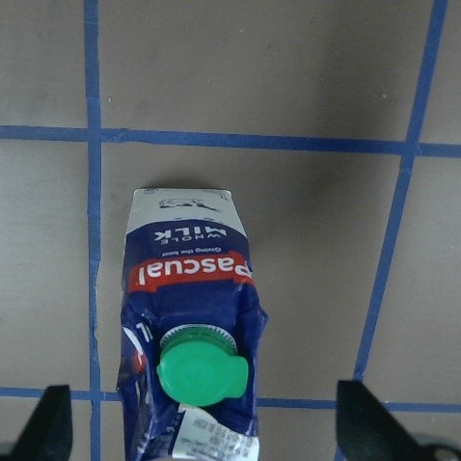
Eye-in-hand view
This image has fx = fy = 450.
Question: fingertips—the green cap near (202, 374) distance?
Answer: 1.6 cm

